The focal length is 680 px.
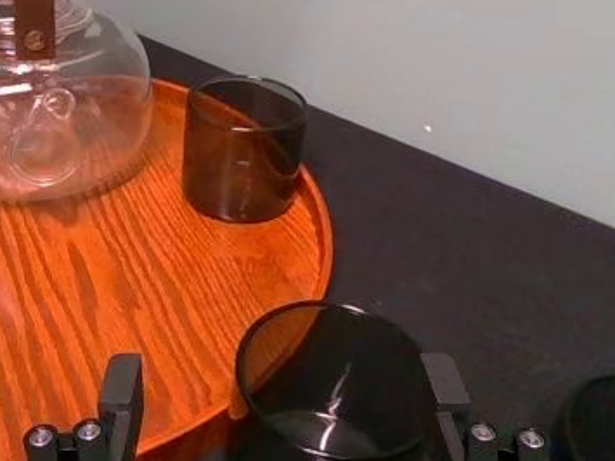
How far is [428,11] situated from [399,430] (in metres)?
0.289

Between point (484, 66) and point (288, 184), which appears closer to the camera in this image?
point (288, 184)

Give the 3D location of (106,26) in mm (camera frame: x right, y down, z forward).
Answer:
(-114, -115, 370)

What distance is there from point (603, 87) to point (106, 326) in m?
0.310

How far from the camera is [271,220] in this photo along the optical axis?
37.4cm

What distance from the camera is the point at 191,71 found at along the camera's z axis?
532mm

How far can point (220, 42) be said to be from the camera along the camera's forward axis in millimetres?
549

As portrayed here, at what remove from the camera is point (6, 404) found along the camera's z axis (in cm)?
25.4

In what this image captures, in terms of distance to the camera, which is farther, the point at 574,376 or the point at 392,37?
the point at 392,37

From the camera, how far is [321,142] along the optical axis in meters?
0.464

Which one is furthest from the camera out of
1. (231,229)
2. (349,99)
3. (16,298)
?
(349,99)

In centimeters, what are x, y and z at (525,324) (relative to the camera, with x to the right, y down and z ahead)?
(10.4, 4.5, 34.1)

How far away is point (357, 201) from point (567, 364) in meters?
0.146

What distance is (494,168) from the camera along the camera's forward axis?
0.466 metres

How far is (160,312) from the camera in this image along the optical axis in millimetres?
306

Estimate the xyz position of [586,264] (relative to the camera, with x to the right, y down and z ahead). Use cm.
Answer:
(15.3, 1.8, 39.1)

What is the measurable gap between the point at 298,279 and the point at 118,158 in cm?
12.0

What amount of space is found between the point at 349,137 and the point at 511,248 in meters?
0.139

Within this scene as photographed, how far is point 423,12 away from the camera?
1.462 ft

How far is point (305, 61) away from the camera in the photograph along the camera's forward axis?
512 millimetres

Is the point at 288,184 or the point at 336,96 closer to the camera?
the point at 288,184

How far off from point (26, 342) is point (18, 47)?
13.5 cm

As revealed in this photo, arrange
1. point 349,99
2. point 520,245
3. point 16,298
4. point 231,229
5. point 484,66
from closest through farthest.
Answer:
point 16,298 < point 231,229 < point 520,245 < point 484,66 < point 349,99
